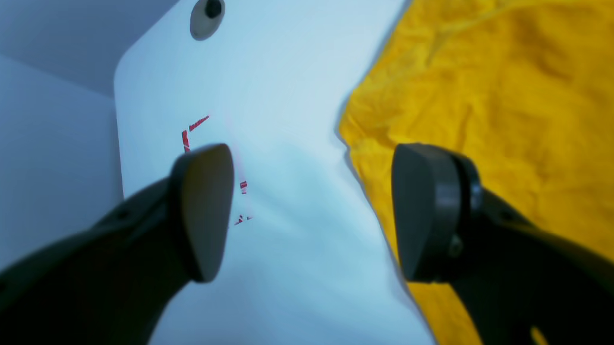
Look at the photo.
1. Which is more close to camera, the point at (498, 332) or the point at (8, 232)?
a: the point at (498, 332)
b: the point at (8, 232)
a
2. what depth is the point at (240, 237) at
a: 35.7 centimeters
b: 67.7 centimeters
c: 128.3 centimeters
a
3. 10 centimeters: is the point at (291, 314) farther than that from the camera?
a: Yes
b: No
a
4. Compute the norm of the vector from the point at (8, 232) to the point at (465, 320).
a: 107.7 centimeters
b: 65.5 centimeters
b
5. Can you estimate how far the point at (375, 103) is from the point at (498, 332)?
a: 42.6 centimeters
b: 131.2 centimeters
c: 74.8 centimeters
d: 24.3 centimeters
d
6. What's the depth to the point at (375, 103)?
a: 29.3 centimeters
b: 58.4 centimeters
a
